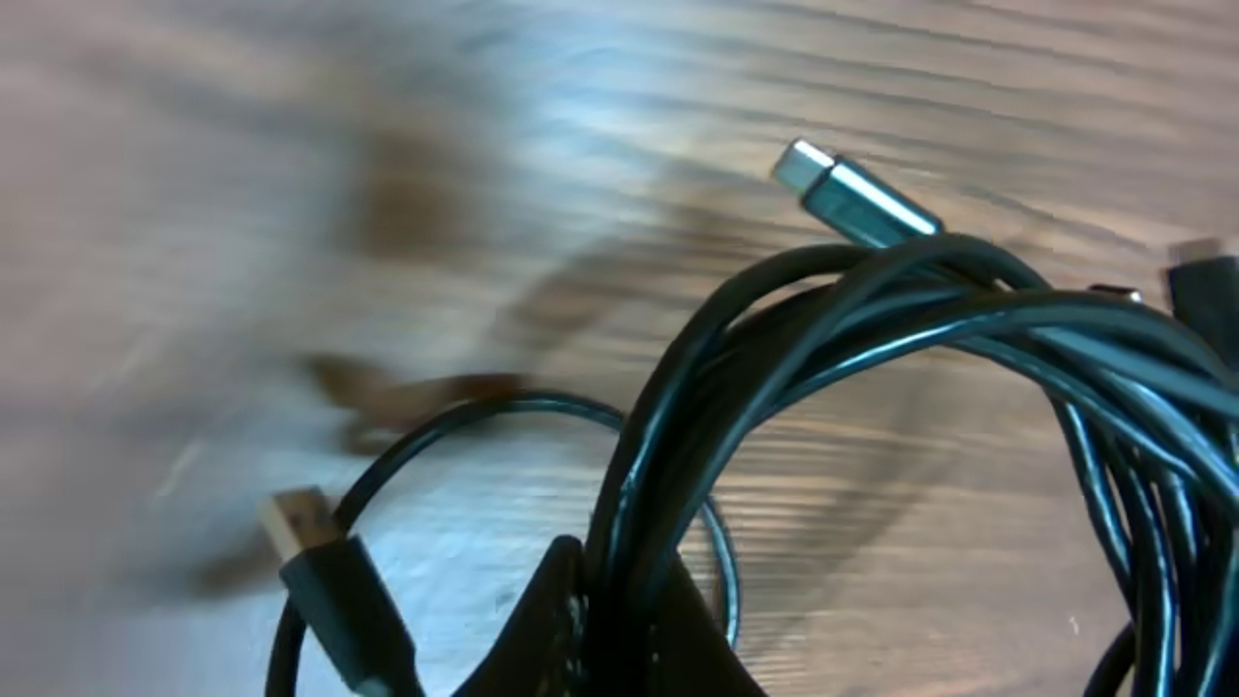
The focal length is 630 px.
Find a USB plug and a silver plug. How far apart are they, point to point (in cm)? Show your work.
USB plug: pixel (306, 533), depth ~ 12.6 cm
Silver plug: pixel (852, 194), depth ~ 15.8 cm
Offset in the image plane ~ 14.3 cm
Depth offset = 15.8 - 12.6 = 3.2 cm
Total distance = sqrt(offset in the image plane**2 + depth offset**2) = sqrt(14.3**2 + 3.2**2) = 14.7 cm
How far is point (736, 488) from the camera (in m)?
0.174
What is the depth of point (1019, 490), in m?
0.205
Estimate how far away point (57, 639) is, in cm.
13.7
